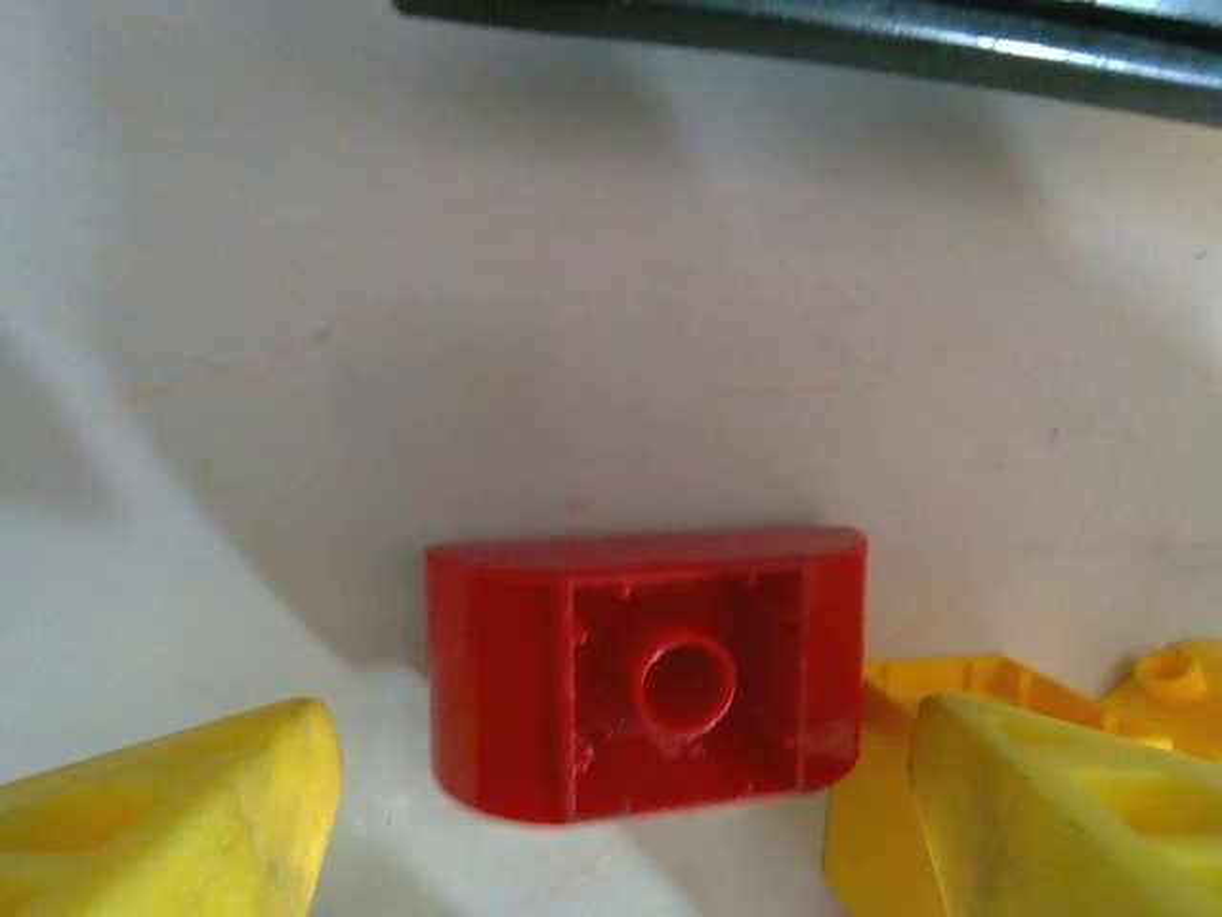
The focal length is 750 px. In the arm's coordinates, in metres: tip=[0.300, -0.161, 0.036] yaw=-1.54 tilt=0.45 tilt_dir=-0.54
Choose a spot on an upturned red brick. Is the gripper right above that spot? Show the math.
Upturned red brick: pixel (646, 669)
Where the gripper would land: (624, 736)
Error right in the picture ≈ 0.003 m
Error up in the picture ≈ 0.009 m
Picture right, in the arm's axes = (cos(yaw), sin(yaw)) = (cos(-1.54), sin(-1.54)) = (0.031, -1.000)
Picture up, in the arm's axes = (-sin(yaw), cos(yaw)) = (1.000, 0.031)
Move = error right × picture right + error up × picture up = 0.003 × (0.031, -1.000) + 0.009 × (1.000, 0.031) = (0.009, -0.003) m
Goal = tip + move = (0.300, -0.161) + (0.009, -0.003) = (0.309, -0.164) m
Distance to move = √(0.009² + (-0.003)²) = 0.009 m
Lined up (within 0.02 m)? 0.009 < 0.02, so yes
